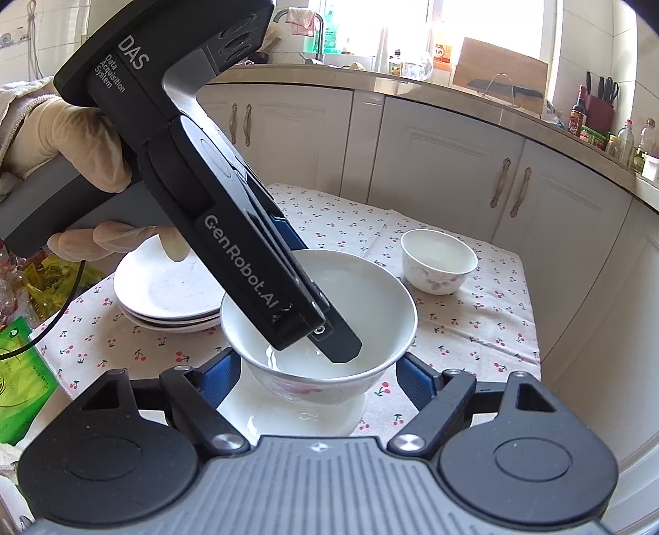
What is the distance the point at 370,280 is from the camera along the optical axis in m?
0.184

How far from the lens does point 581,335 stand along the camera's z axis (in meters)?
0.648

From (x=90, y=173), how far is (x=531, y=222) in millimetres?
885

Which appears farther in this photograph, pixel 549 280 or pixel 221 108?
pixel 221 108

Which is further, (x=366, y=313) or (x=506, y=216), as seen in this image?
(x=506, y=216)

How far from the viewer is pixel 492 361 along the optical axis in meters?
0.301

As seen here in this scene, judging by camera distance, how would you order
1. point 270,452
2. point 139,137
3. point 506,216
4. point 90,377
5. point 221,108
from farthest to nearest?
point 221,108, point 506,216, point 90,377, point 139,137, point 270,452

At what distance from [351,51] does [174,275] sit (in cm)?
127.1

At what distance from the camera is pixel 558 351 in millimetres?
762

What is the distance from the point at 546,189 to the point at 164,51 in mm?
847

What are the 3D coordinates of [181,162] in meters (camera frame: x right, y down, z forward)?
(-0.041, -0.036, 0.079)

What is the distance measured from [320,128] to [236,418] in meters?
0.803

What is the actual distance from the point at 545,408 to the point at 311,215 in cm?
52.4

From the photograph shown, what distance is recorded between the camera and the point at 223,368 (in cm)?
11.5

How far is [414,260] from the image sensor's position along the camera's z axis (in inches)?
14.15

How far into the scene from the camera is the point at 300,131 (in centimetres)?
83.0

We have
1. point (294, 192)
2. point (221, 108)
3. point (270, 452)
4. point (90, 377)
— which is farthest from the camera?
point (221, 108)

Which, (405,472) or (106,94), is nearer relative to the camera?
(405,472)

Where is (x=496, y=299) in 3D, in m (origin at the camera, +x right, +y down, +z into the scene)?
(0.258, 0.025, 0.395)

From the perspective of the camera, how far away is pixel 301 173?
90.5 centimetres

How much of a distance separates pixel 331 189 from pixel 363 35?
2.701ft

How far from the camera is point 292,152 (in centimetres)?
87.8

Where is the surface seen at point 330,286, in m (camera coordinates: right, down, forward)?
(0.006, 0.002, 0.192)
